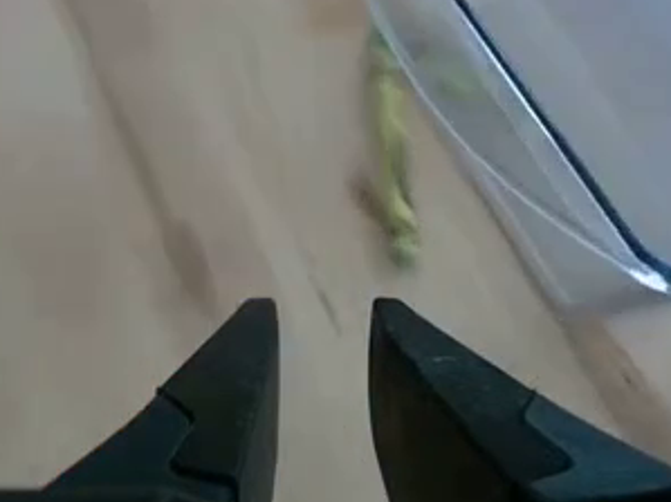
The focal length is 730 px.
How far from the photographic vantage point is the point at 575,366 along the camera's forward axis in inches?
9.35

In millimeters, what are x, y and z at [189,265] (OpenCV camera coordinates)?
(-52, 5, 256)

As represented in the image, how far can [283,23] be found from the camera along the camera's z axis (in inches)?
11.13

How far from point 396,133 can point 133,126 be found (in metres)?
0.100

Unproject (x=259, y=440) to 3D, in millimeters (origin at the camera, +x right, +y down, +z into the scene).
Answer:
(-8, 18, 72)

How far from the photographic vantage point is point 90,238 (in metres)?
0.262

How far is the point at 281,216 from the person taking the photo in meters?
0.259

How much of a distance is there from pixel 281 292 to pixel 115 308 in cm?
5.9

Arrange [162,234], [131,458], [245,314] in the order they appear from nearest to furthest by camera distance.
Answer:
1. [131,458]
2. [245,314]
3. [162,234]

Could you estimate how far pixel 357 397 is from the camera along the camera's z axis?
0.239 metres

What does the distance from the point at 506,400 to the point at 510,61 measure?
0.708 ft

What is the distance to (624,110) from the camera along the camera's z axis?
0.857ft

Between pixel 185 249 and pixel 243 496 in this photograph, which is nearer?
pixel 243 496

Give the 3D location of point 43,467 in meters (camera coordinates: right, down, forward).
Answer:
(-0.098, 0.073, 0.239)

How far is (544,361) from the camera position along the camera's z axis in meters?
0.238

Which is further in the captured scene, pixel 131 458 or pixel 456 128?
pixel 456 128

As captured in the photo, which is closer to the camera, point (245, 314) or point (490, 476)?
point (490, 476)

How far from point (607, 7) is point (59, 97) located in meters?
0.212

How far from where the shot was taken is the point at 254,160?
26.6 centimetres

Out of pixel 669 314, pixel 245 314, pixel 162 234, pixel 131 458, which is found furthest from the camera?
pixel 162 234

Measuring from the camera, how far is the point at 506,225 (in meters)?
0.252

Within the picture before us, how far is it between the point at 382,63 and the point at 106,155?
110 millimetres
